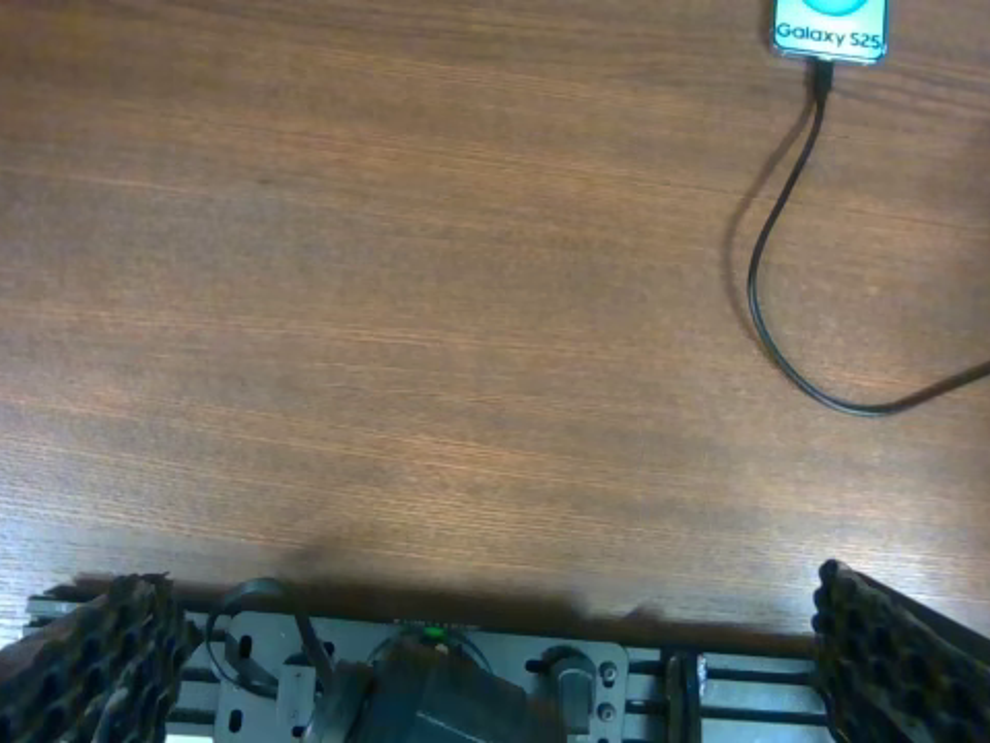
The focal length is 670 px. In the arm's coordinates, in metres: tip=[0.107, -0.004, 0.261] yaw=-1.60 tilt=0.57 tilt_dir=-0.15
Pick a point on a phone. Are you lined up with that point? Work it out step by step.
Phone: pixel (828, 29)
Spot straight below the gripper: (465, 486)
Offset right in the picture ≈ 0.212 m
Offset up in the picture ≈ 0.273 m
Picture right, in the arm's axes = (cos(yaw), sin(yaw)) = (cos(-1.60), sin(-1.60)) = (-0.029, -1.000)
Picture up, in the arm's axes = (-sin(yaw), cos(yaw)) = (1.000, -0.029)
Move = offset right × picture right + offset up × picture up = 0.212 × (-0.029, -1.000) + 0.273 × (1.000, -0.029) = (0.267, -0.220) m
Target = tip + move = (0.107, -0.004) + (0.267, -0.220) = (0.374, -0.224) m
Distance to move = √(0.267² + (-0.220)²) = 0.346 m
Lined up (within 0.02 m)? 0.346 ≥ 0.02, so no
